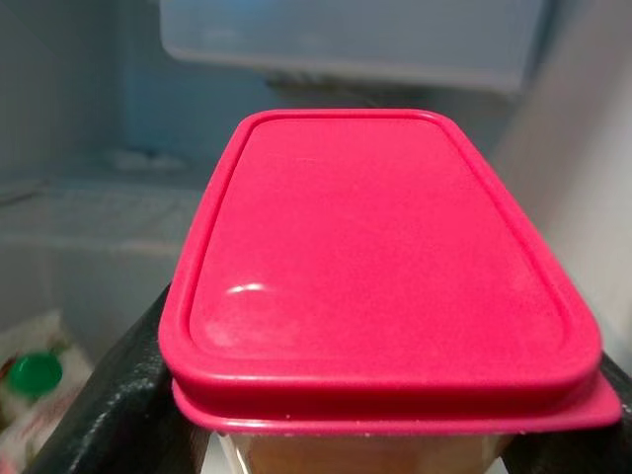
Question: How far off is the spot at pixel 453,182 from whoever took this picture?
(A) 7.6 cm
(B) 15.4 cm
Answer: (A) 7.6 cm

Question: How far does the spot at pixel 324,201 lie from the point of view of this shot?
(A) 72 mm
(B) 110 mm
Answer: (A) 72 mm

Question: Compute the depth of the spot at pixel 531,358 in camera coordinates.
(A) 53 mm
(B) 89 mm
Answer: (A) 53 mm

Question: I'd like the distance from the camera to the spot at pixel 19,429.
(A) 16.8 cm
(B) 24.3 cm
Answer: (B) 24.3 cm

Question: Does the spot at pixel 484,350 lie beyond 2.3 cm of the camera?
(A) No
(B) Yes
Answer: (B) Yes

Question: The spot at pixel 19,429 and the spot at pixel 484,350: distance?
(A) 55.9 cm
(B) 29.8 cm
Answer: (B) 29.8 cm

